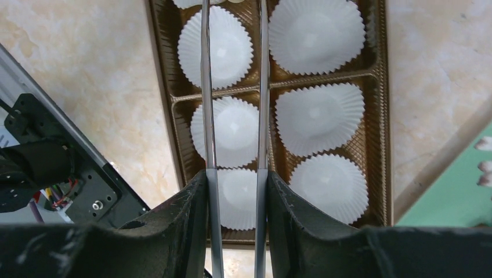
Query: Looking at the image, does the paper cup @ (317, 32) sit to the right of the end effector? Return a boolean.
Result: true
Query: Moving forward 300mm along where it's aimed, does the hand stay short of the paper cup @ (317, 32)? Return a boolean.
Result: false
